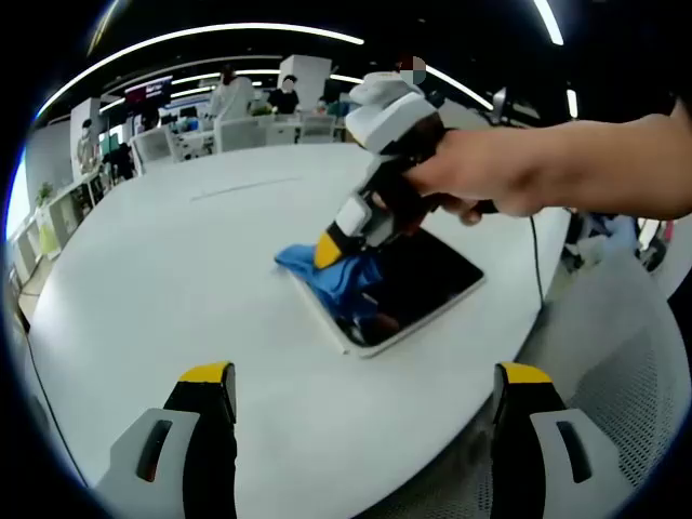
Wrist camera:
Prompt: Is the white bench located at (x=195, y=281) farther from the camera than the spot at pixel (x=275, y=200), or is it the other way around?
[a] the white bench located at (x=195, y=281)
[b] the spot at pixel (x=275, y=200)
Response: b

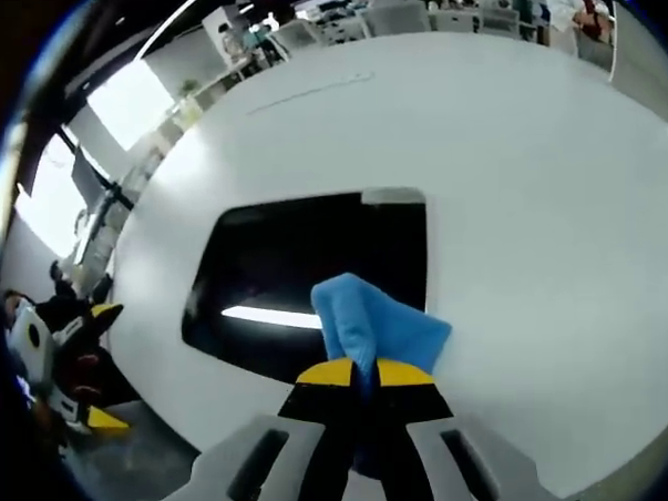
Prompt: Is the spot at pixel (x=177, y=353) farther from the camera than the spot at pixel (x=350, y=346), or is it the other way around?
[a] the spot at pixel (x=177, y=353)
[b] the spot at pixel (x=350, y=346)
Response: a

